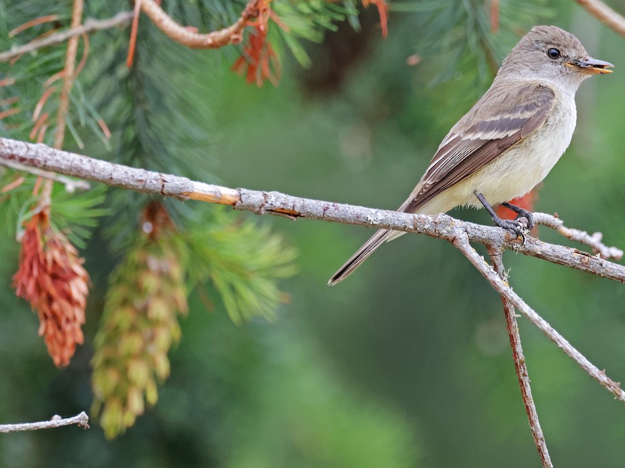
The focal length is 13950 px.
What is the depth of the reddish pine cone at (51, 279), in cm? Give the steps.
Edges: (41, 211), (64, 367)
True size ≈ 5.5 cm
Apparent size = √((64 - 41)² + (367 - 211)²) = 158 px
Distance from the camera = focal length · true size / apparent size = 13950 · 5.5 / 158 = 485.6 cm
